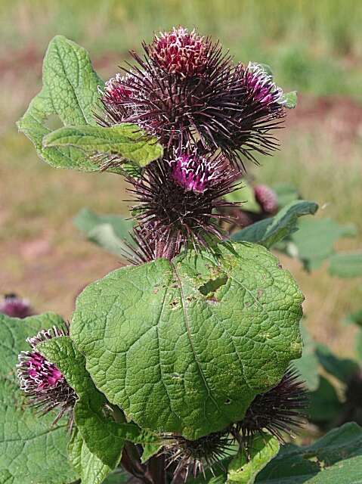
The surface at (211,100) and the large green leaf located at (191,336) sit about 3.2 inches from each other.
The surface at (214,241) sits 15.4 inches from the camera.
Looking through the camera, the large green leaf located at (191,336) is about 14.4 inches away.
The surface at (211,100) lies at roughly 15.0 inches from the camera.
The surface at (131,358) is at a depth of 14.4 inches.
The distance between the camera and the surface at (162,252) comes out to 15.6 inches.
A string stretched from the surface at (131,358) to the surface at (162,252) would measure 1.9 inches.
